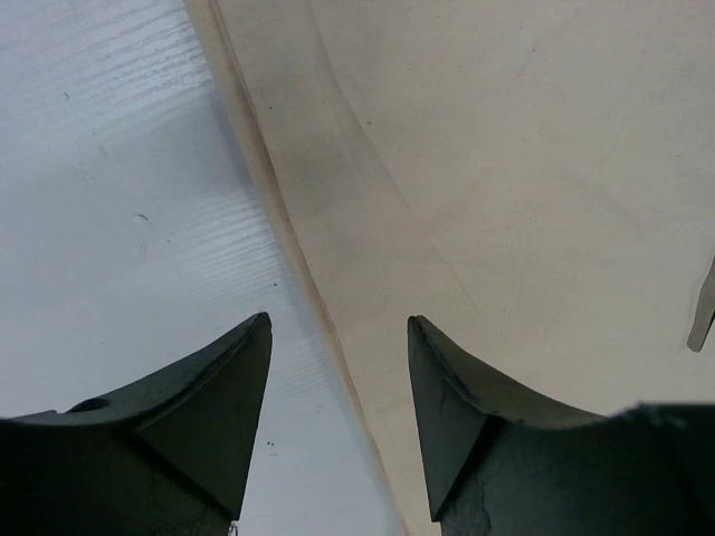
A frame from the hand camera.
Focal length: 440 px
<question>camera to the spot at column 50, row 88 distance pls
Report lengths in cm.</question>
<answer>approx. 16.8 cm</answer>
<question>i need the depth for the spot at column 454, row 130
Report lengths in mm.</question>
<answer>approx. 202 mm</answer>
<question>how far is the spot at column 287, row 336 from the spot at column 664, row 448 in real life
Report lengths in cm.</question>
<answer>approx. 21.9 cm</answer>
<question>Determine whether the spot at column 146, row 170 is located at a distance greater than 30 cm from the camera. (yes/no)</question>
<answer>no</answer>
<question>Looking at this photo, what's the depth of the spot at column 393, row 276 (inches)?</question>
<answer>approx. 9.2 in</answer>
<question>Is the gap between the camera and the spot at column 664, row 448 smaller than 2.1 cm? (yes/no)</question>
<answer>no</answer>
